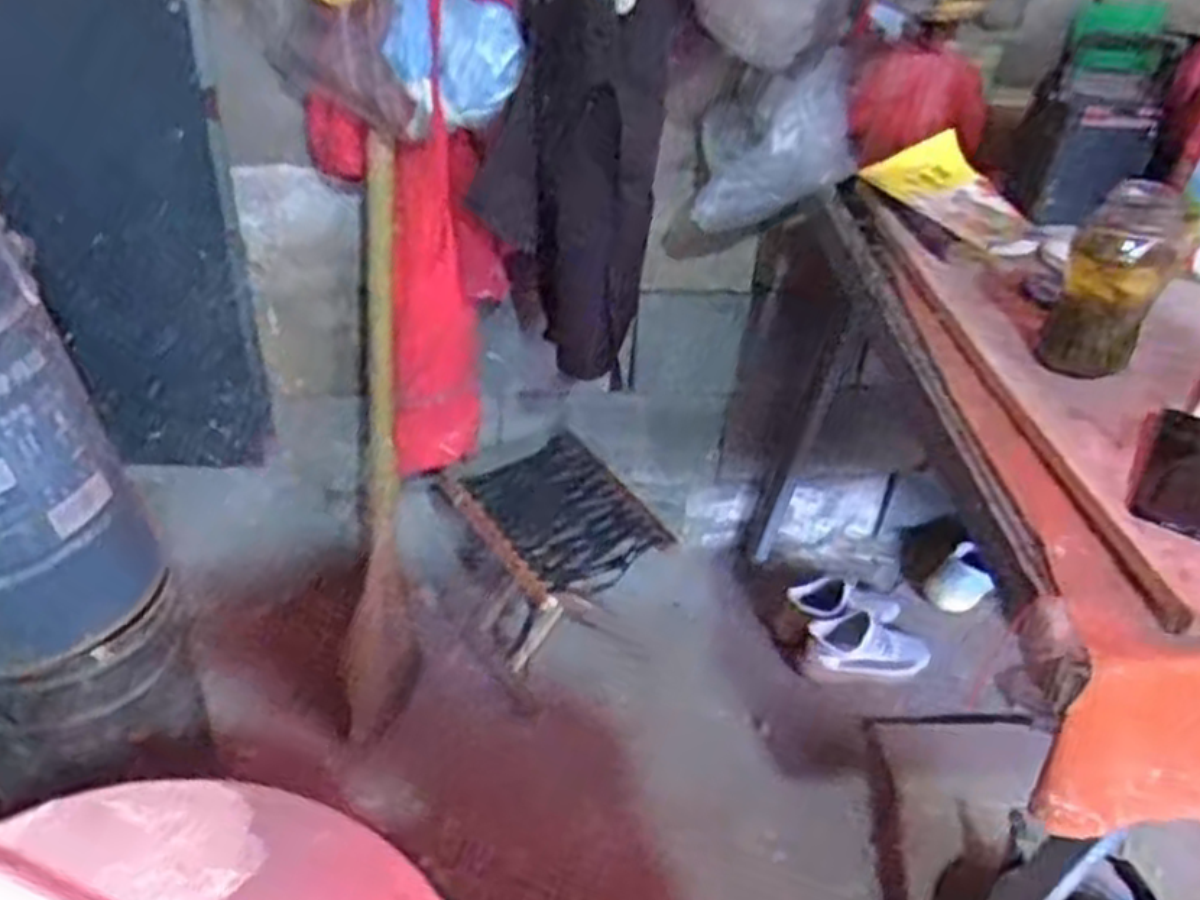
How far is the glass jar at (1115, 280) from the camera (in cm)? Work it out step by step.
Opposite edges: (1164, 183), (1060, 374)
True span ≈ 20.9 cm
Span in the image = √((1164 - 1060)² + (374 - 183)²) = 217 px
Focal length ≈ 1060 px
Depth = focal length × true span / span in the image = 1060 × 20.9 / 217 = 102.1 cm
